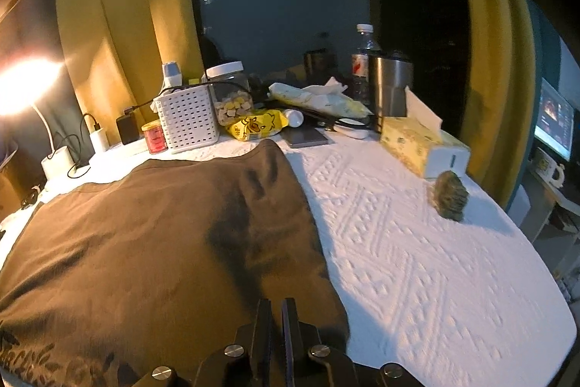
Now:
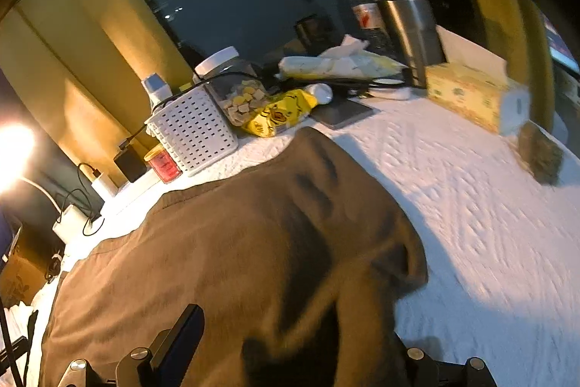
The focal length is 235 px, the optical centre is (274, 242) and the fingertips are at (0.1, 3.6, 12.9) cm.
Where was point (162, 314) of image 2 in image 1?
[124, 238]
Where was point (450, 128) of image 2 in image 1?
[381, 166]
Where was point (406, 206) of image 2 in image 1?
[313, 205]
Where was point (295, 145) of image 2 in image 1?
[257, 150]
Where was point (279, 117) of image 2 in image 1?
[255, 128]
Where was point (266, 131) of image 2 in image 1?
[241, 135]
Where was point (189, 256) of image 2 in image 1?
[158, 202]
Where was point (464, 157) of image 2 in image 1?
[379, 186]
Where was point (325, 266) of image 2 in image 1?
[243, 230]
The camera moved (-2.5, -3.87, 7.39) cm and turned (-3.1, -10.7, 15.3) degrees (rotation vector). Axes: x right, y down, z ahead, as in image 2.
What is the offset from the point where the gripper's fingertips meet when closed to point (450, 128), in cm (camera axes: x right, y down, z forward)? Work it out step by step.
Same point in image 1: (381, 166)
Lens distortion: too large to triangulate
Depth ≈ 17.3 cm
Right of the camera ≈ 18.4 cm
Down from the camera ≈ -11.9 cm
Offset = (right, down, depth) - fingertips = (18.4, -11.9, 17.3) - (0.1, 3.6, 12.9) = (18.3, -15.5, 4.4) cm
If I closed now, would that point be between the fingertips? no
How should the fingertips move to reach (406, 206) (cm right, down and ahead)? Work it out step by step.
Same point in image 1: (313, 205)
Lens distortion: too large to triangulate
Depth ≈ 14.6 cm
Right of the camera ≈ 9.3 cm
Down from the camera ≈ -2.5 cm
Offset = (right, down, depth) - fingertips = (9.3, -2.5, 14.6) - (0.1, 3.6, 12.9) = (9.2, -6.1, 1.7) cm
If I closed now, would that point be between the fingertips? no
